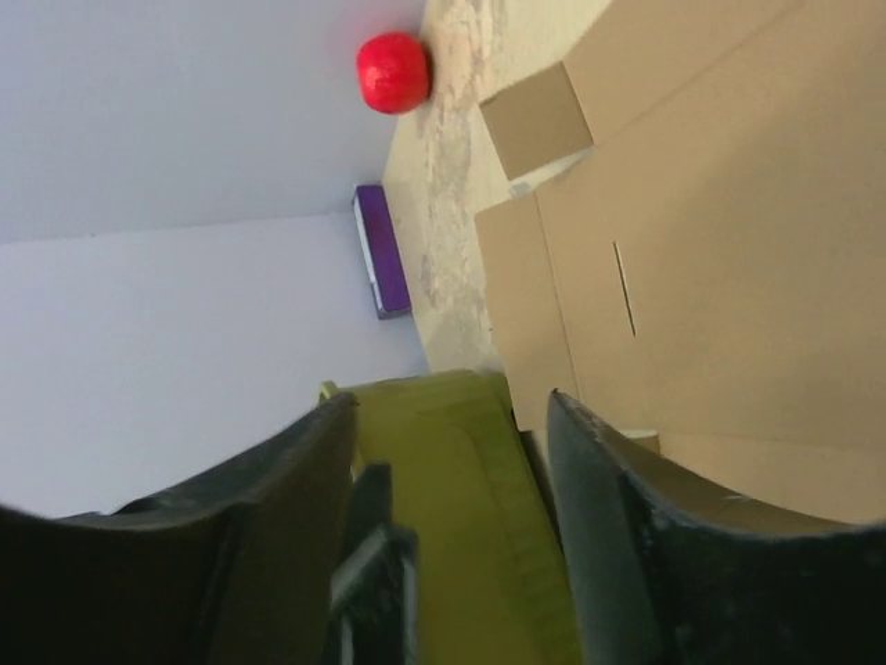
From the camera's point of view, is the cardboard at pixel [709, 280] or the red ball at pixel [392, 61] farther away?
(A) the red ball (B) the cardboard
A
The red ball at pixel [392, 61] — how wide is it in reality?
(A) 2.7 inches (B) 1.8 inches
A
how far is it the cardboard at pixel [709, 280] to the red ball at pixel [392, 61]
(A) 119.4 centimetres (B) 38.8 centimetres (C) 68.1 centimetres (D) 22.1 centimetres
B
